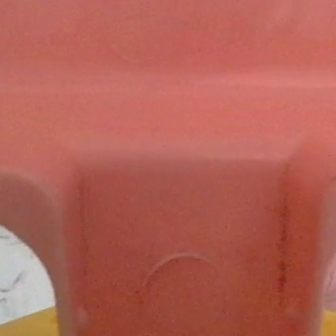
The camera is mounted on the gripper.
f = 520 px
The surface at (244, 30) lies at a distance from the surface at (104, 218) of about 1.4 in.
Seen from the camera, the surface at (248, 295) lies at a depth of 2.1 in.
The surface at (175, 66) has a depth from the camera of 2.9 in.
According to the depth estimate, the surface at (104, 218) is 2.0 in from the camera.
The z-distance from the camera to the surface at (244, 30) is 2.8 in.
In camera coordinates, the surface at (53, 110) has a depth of 2.5 in.
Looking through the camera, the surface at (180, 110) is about 2.4 in away.
